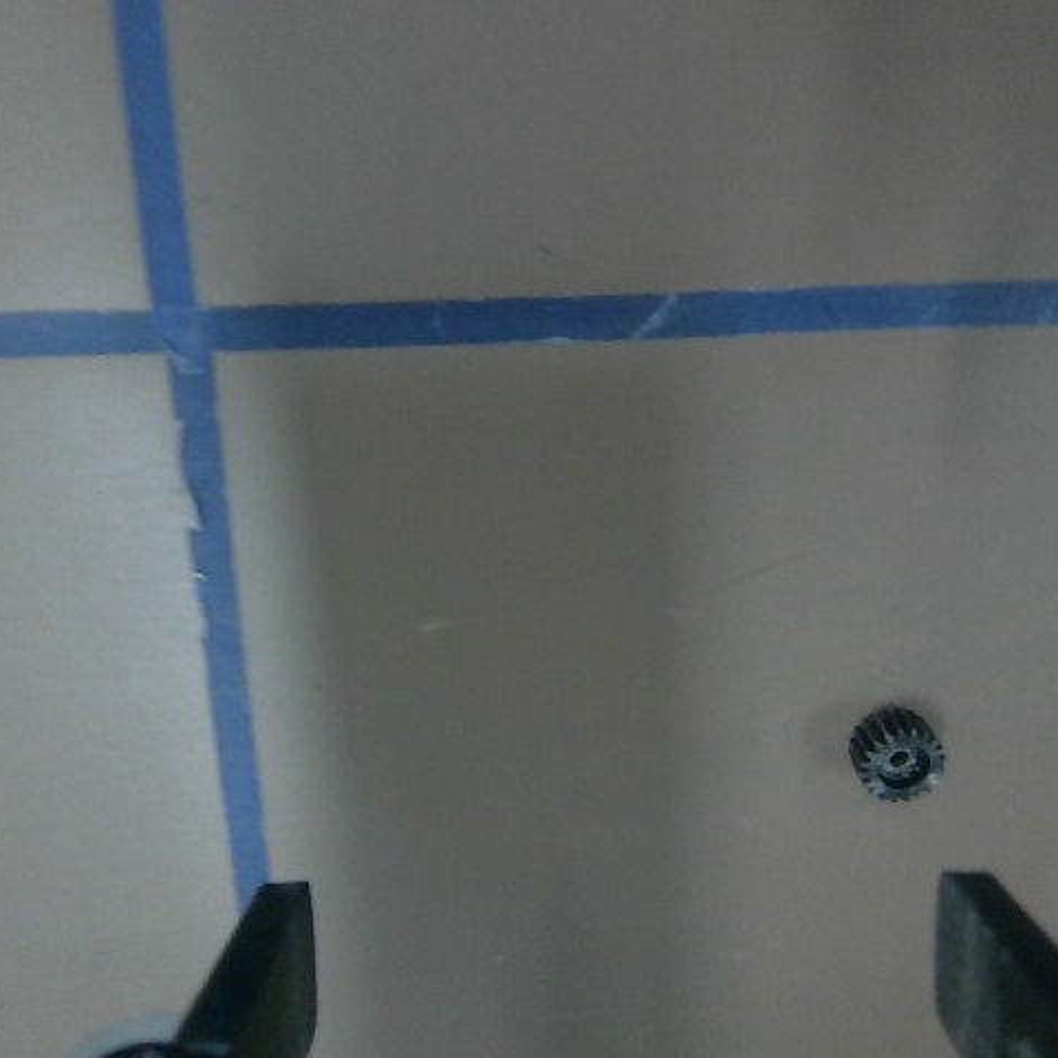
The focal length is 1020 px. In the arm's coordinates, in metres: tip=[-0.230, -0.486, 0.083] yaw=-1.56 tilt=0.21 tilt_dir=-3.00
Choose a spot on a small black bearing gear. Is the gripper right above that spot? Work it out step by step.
Small black bearing gear: pixel (898, 754)
Spot straight below the gripper: (580, 640)
Error right in the image ≈ 0.082 m
Error up in the image ≈ -0.034 m
Image right, in the arm's axes = (cos(yaw), sin(yaw)) = (cos(-1.56), sin(-1.56)) = (0.011, -1.000)
Image up, in the arm's axes = (-sin(yaw), cos(yaw)) = (1.000, 0.011)
Move = error right × image right + error up × image up = 0.082 × (0.011, -1.000) + (-0.034) × (1.000, 0.011) = (-0.033, -0.082) m
Goal = tip + move = (-0.230, -0.486) + (-0.033, -0.082) = (-0.263, -0.568) m
Distance to move = √((-0.033)² + (-0.082)²) = 0.088 m
Lined up (within 0.02 m)? 0.088 ≥ 0.02, so no
